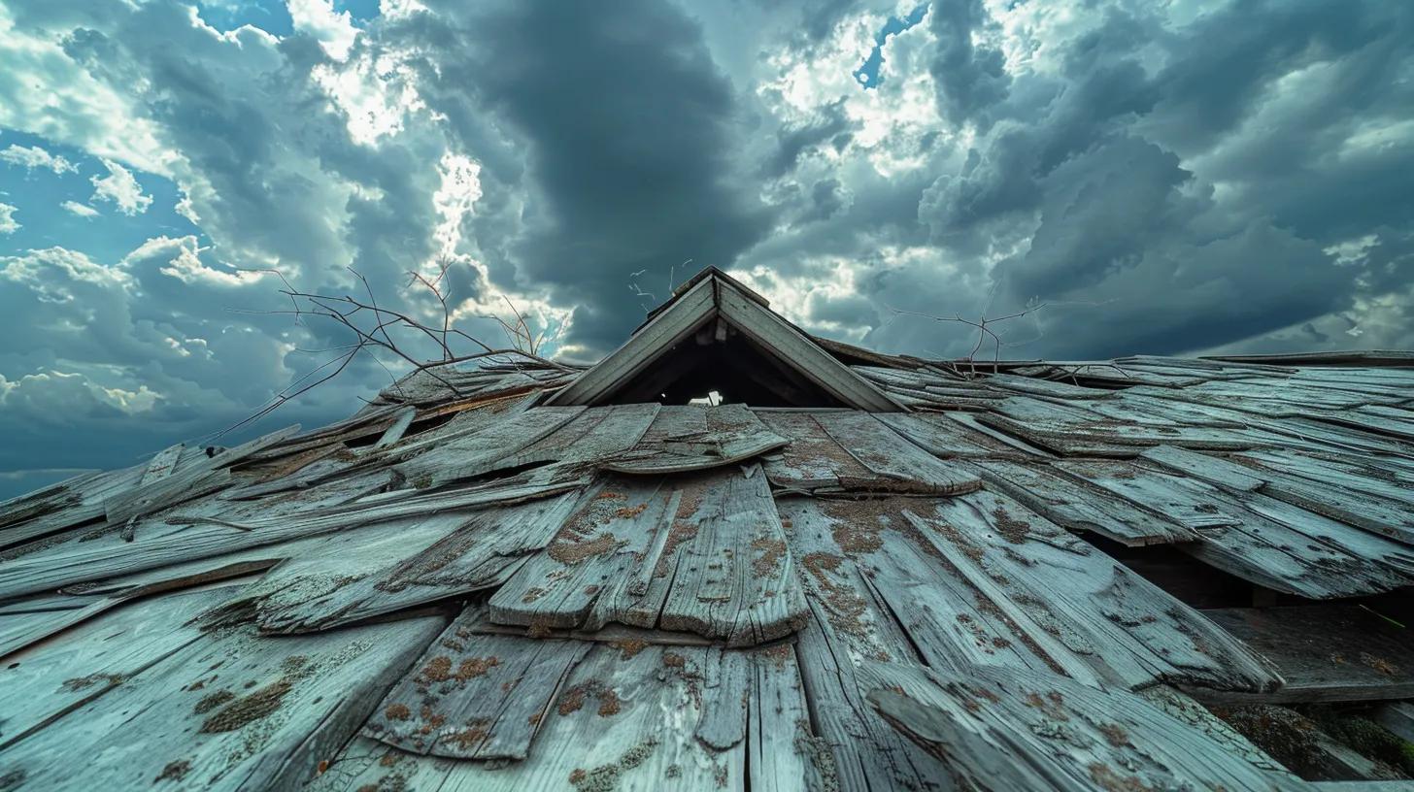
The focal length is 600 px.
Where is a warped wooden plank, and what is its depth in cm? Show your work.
Pixel: (1088, 597)
Edge pixels: (918, 515), (1271, 687)
Size in pixels = √((1271 − 918)² + (687 − 515)²) = 393 px
Actual size ≈ 54.7 cm
Depth = focal length × actual size / size in pixels = 600 × 54.7 / 393 = 83.5 cm
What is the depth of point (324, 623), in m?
0.757
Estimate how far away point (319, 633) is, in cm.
76.0
